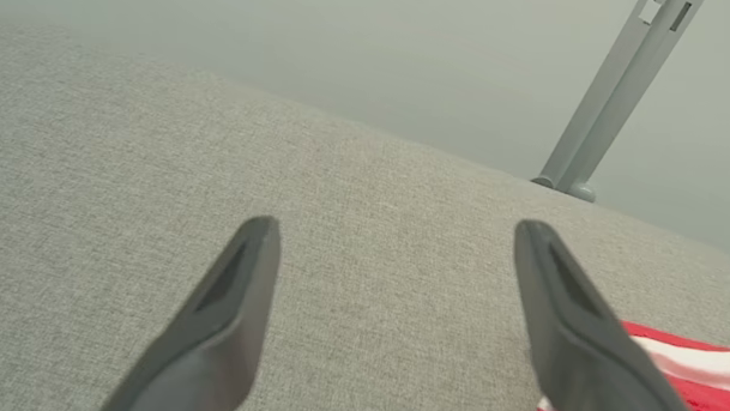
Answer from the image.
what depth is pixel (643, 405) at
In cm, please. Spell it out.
Seven centimetres.

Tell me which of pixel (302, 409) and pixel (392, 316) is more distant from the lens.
Pixel (392, 316).

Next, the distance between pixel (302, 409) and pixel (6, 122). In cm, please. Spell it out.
Twenty-two centimetres.

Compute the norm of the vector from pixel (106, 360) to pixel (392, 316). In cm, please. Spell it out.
Twelve centimetres.

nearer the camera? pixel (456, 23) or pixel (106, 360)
Pixel (106, 360).

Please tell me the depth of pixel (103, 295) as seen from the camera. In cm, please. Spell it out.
Twenty-three centimetres.

